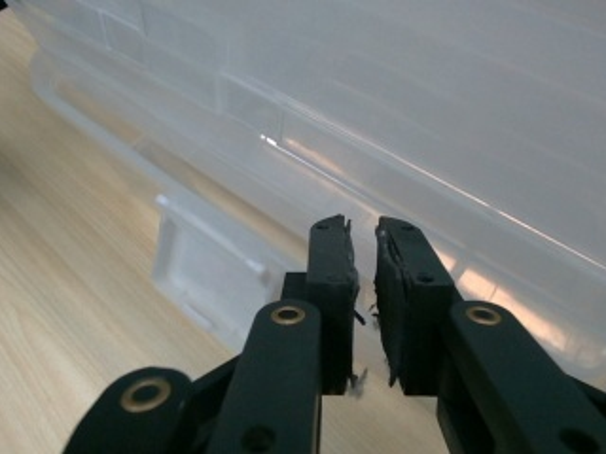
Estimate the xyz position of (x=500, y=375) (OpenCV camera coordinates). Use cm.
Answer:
(2.9, 2.2, 5.9)

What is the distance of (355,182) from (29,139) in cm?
26.8

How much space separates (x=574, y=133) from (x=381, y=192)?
15.2cm

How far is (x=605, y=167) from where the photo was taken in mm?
286

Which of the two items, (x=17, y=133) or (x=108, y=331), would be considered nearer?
(x=108, y=331)

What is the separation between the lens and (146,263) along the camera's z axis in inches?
10.96

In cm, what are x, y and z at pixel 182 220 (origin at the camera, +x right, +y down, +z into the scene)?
(-5.2, -0.3, 18.0)

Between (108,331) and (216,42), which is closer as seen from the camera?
(108,331)

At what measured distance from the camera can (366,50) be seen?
36.2 cm

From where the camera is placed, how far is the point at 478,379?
0.202 feet

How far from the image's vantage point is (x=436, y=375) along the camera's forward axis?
3.20 inches

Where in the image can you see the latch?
(199, 273)

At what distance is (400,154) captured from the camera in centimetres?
33.0

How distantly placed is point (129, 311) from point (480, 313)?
0.782 ft

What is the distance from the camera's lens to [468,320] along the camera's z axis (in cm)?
7.2

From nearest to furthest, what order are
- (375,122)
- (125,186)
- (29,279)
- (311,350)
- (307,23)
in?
(311,350) < (29,279) < (125,186) < (375,122) < (307,23)

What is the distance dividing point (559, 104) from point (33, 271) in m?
0.40

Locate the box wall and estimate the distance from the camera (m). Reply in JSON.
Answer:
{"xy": [493, 140], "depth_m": 0.313}

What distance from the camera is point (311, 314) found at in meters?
0.08
